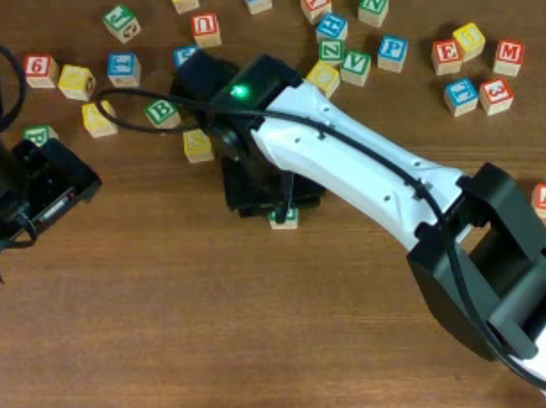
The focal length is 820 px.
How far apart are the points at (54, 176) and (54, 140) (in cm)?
5.6
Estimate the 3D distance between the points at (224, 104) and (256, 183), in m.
0.15
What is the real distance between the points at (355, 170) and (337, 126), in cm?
4.4
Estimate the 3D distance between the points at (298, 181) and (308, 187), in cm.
1.2
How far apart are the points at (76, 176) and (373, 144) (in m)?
0.28
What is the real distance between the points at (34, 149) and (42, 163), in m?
0.02
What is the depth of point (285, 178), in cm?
78.6
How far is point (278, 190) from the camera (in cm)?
80.5
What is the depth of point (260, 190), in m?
0.81
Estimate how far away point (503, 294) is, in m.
0.57
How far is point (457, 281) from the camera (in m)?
0.54
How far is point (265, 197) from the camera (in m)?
0.82
